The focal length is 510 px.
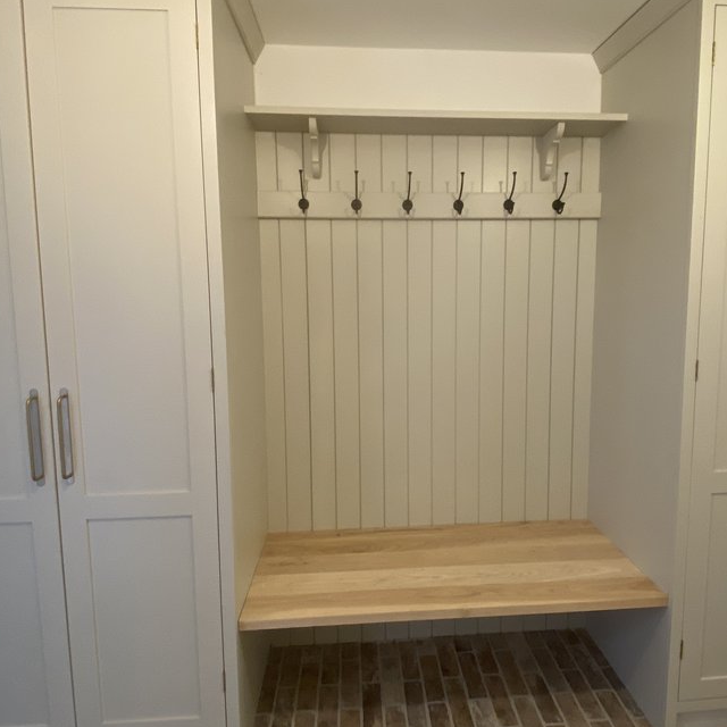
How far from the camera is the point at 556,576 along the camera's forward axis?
179 cm

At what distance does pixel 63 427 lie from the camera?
1515mm

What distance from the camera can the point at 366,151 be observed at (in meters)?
2.01

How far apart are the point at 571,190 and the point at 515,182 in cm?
24

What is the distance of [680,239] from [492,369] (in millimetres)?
873

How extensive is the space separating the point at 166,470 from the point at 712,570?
69.5 inches

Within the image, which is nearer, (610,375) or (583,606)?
(583,606)

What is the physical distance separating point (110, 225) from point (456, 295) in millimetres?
1269

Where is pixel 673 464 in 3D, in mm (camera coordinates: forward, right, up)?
(1601, 1001, -322)

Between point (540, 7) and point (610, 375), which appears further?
point (610, 375)

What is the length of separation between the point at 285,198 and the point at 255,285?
14.7 inches

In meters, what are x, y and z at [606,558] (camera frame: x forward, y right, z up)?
(1.90, 0.92, -0.73)

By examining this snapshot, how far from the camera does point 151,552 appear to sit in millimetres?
1585

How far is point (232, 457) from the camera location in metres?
1.56

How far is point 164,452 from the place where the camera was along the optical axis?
60.8 inches

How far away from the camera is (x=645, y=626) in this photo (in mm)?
1802

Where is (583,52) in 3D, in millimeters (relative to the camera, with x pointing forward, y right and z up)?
(1982, 897, 1267)

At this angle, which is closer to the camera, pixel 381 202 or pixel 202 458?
pixel 202 458

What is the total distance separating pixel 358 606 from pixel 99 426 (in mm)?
958

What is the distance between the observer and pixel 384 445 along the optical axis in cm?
219

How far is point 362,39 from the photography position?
192 cm
